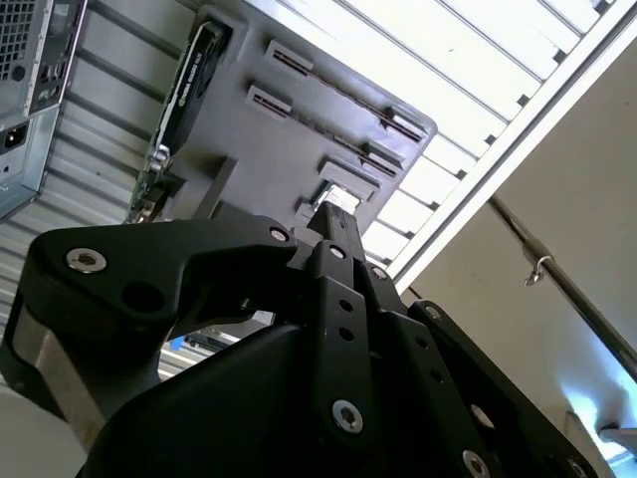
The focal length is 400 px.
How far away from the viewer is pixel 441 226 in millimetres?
405

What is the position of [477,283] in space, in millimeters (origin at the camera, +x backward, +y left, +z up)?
(-1443, -588, -166)

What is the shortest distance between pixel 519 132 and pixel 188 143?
0.296m

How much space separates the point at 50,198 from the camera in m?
0.382

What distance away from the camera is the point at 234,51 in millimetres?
303

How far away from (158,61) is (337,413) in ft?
1.097

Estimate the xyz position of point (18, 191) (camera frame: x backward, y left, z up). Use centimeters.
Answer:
(-35.4, 27.1, 4.2)

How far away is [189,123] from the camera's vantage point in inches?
11.50

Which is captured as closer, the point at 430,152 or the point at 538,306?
the point at 430,152

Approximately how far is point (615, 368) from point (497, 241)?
3.209 ft

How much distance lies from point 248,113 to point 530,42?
0.236m

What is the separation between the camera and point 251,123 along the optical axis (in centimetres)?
33.6

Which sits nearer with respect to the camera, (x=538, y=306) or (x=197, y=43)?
(x=197, y=43)

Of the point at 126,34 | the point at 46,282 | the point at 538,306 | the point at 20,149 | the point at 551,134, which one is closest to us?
the point at 46,282

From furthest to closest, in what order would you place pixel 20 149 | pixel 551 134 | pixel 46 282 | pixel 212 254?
pixel 551 134 → pixel 20 149 → pixel 212 254 → pixel 46 282

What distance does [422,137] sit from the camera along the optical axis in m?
0.326

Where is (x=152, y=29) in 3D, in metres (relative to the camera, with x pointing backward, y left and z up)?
(-0.305, 0.129, 0.163)

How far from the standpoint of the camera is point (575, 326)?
1.575m

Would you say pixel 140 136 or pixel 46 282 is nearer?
pixel 46 282

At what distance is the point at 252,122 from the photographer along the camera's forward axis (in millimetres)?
336

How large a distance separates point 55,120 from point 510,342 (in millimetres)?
1713

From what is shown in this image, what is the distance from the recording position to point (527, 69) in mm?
324

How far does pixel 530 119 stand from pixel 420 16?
0.135 meters
